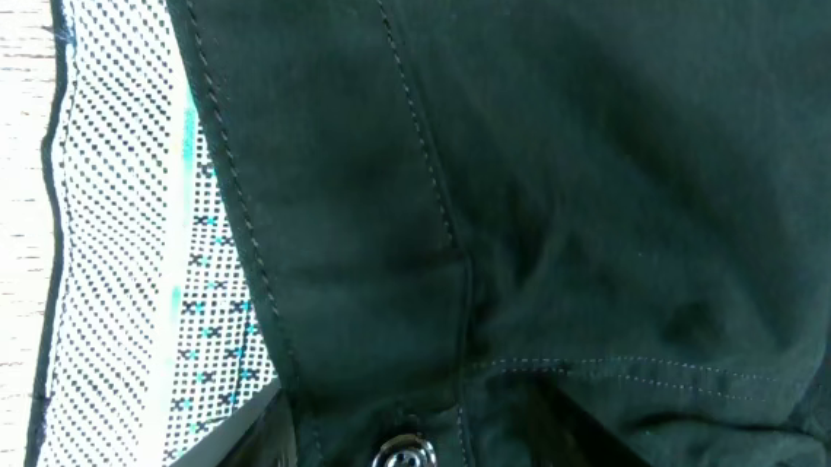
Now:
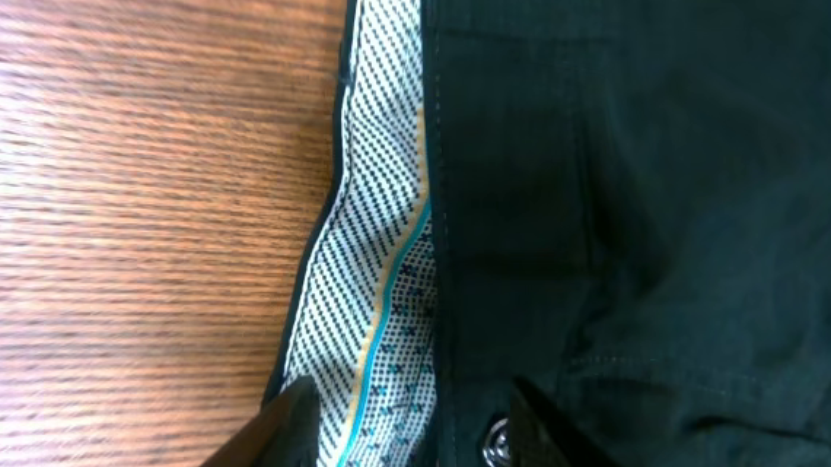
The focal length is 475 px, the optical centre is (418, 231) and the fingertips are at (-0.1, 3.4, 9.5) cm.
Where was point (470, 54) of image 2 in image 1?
[240, 4]
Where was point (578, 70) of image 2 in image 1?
[396, 6]
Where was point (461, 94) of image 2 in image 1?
[241, 58]
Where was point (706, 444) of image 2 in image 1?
[654, 442]
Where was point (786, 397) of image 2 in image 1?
[762, 389]
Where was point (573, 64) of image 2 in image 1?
[389, 0]
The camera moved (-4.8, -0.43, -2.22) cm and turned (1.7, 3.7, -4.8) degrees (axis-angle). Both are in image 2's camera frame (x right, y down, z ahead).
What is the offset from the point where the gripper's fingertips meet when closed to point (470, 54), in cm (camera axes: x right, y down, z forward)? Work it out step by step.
In image 1: (240, 4)
Lens distortion: small
With the camera's turn undone = (240, 4) rotated by (-1.7, -3.7, 4.8) degrees = (226, 0)
Disparity in x = 226 − 470 = -244 px
Pixels from centre = 226 − 418 = -192 px
Depth = (focal length × move right − pixels from centre × move ahead) / disparity = (475 × (-4.8) − (-192) × (-2.22)) / (-244) = (-2280 − 426.24) / (-244) = -2706.24 / (-244) = 11.1 cm
Right of the camera = (x − centre x) × depth / focal length = (470 − 418) × 11.1 / 475 = 1.2 cm
Down from the camera = (y − centre y) × depth / focal length = (54 − 231) × 11.1 / 475 = -4.1 cm
From the fingertips = (right, down, depth) − fingertips = (1.2, -4.1, 11.1) − (-0.1, 3.4, 9.5) = (1.3, -7.5, 1.6) cm
Between the fingers? no
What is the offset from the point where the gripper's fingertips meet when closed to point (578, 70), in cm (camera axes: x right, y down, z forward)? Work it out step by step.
In image 1: (396, 6)
Lens distortion: small
With the camera's turn undone = (396, 6) rotated by (-1.7, -3.7, 4.8) degrees = (384, 20)
Disparity in x = 384 − 578 = -194 px
Pixels from centre = 384 − 418 = -34 px
Depth = (focal length × move right − pixels from centre × move ahead) / disparity = (475 × (-4.8) − (-34) × (-2.22)) / (-194) = (-2280 − 75.48) / (-194) = -2355.48 / (-194) = 12.1 cm
Right of the camera = (x − centre x) × depth / focal length = (578 − 418) × 12.1 / 475 = 4.1 cm
Down from the camera = (y − centre y) × depth / focal length = (70 − 231) × 12.1 / 475 = -4.1 cm
From the fingertips = (right, down, depth) − fingertips = (4.1, -4.1, 12.1) − (-0.1, 3.4, 9.5) = (4.2, -7.5, 2.6) cm
Between the fingers? no
